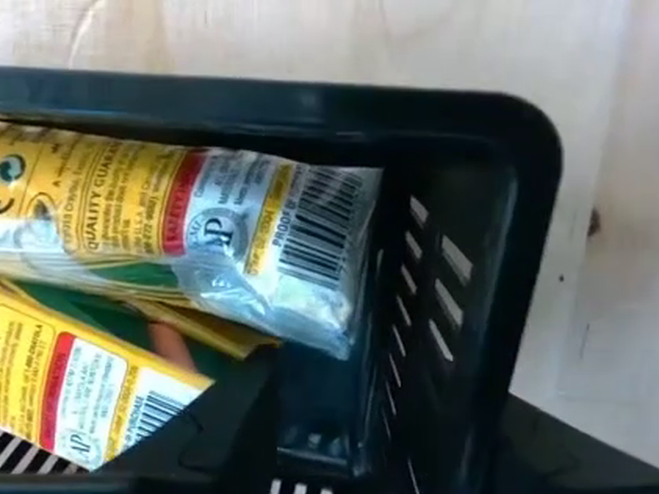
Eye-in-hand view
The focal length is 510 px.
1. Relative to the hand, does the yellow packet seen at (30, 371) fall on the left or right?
Left
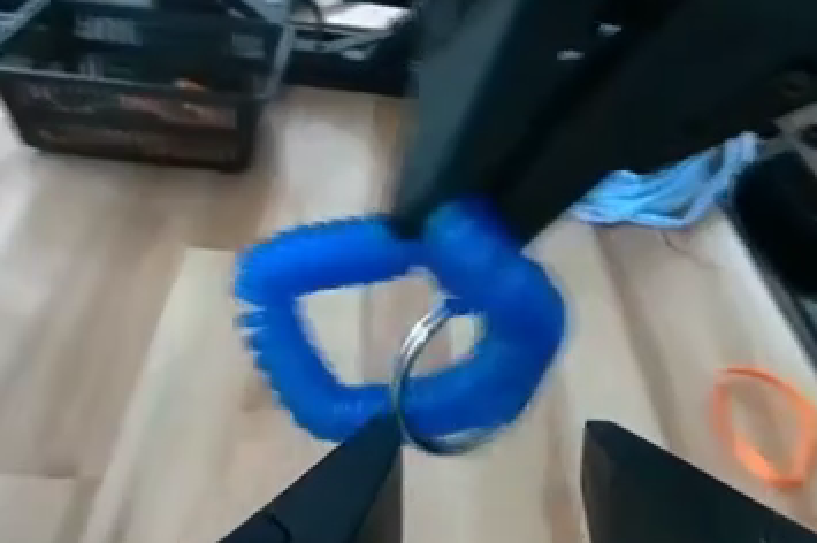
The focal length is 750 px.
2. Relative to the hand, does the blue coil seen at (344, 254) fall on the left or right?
Left
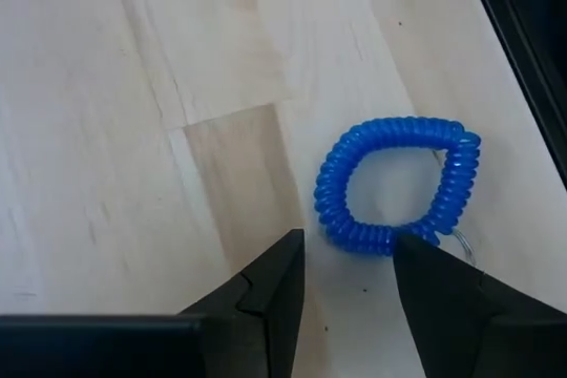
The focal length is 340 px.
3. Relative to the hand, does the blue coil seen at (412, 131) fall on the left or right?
Right
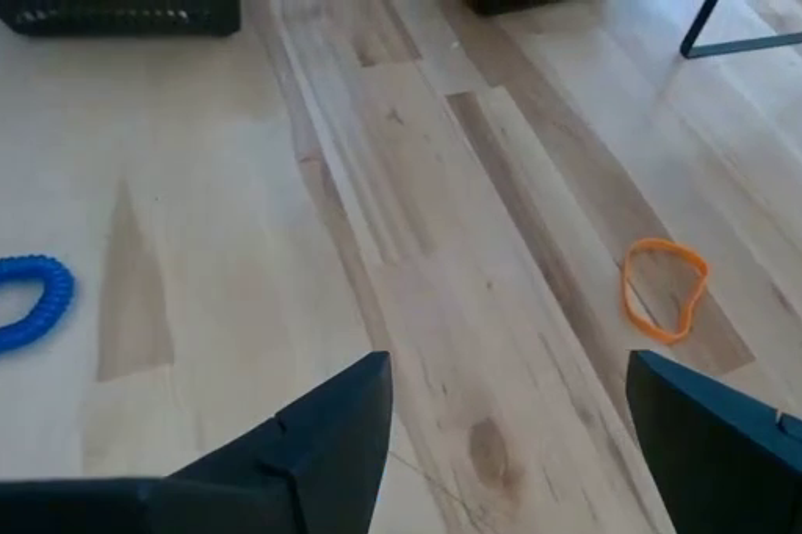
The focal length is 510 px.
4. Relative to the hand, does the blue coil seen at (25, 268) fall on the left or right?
Left
